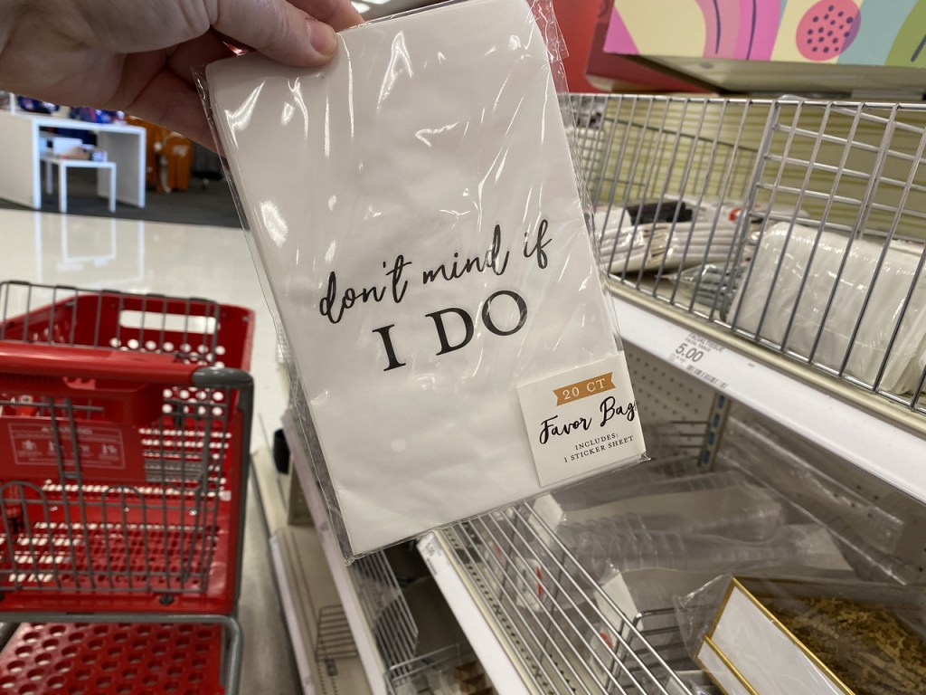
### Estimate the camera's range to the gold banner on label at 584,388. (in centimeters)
31.7

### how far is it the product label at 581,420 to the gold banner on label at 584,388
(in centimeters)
1.2

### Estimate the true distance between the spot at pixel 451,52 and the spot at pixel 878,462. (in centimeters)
22.2

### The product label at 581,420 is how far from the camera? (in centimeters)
31.7

